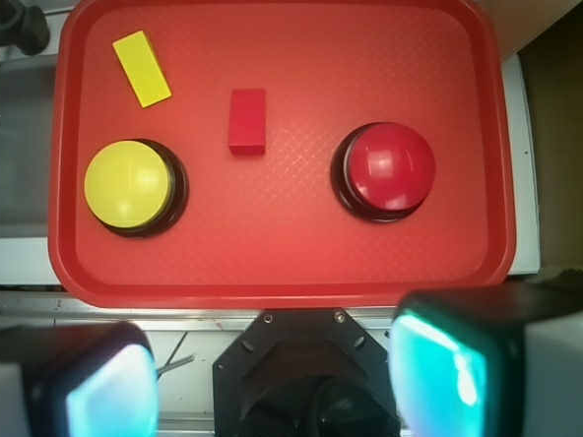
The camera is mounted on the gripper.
How far off is the block located at x=247, y=122 from whoever took this picture? I need it in centimeters. Leave out the unit.
Answer:
26.6
How far is pixel x=294, y=224 from where the picture was taken? I need it in centimeters. Leave out the unit.
Answer:
28.7
please estimate depth for pixel x=71, y=190
I need it in centimeters. Leave out the unit.
Answer:
27.3
In three-dimensional space, how far apart are pixel x=327, y=81 and the block located at x=247, y=122? I need it in centimeters. Leave out the unit.
Answer:
9.0
How far off is pixel x=95, y=307 from pixel x=20, y=180? I need it in centimeters. Leave out the unit.
Answer:
14.0
Pixel x=95, y=307 — depth? I need it in centimeters. Leave out the unit.
Answer:
27.4
Say how far pixel x=71, y=190 is from pixel x=320, y=31. I need it in centimeters. Leave out the unit.
Answer:
27.0
How much distance separates the camera from pixel x=20, y=180? I need it in centimeters. Leave out the unit.
Answer:
27.8
